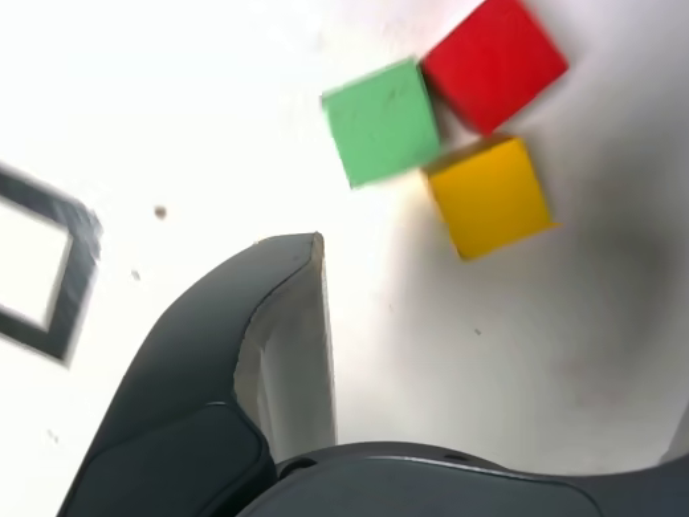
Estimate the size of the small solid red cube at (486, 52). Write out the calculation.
Real size ≈ 3.9 cm
Opposite edges: (461, 23), (527, 102)
Size in pixels = √((527 − 461)² + (102 − 23)²) = 103 px
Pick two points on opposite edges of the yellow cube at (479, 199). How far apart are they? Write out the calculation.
Real size ≈ 4.0 cm
Opposite edges: (441, 215), (536, 176)
Size in pixels = √((536 − 441)² + (215 − 176)²) = 103 px
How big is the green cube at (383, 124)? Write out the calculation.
Real size ≈ 4.0 cm
Opposite edges: (367, 76), (399, 172)
Size in pixels = √((399 − 367)² + (172 − 76)²) = 101 px
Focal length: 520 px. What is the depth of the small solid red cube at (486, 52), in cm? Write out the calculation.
Depth = focal length × real size / size in pixels = 520 × 3.9 / 103 = 19.7 cm
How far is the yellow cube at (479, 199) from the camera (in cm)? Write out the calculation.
Depth = focal length × real size / size in pixels = 520 × 4.0 / 103 = 20.2 cm
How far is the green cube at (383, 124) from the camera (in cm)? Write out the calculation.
Depth = focal length × real size / size in pixels = 520 × 4.0 / 101 = 20.6 cm
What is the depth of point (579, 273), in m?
0.258
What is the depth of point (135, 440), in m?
0.070
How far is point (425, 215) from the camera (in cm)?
25.5
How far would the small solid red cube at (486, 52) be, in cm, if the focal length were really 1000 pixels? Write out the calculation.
Depth = focal length × real size / size in pixels = 1000 × 3.9 / 103 = 37.9 cm
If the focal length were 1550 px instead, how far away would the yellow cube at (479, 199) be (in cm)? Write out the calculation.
Depth = focal length × real size / size in pixels = 1550 × 4.0 / 103 = 60.2 cm
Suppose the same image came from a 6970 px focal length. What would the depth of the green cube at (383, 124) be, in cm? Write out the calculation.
Depth = focal length × real size / size in pixels = 6970 × 4.0 / 101 = 276.0 cm
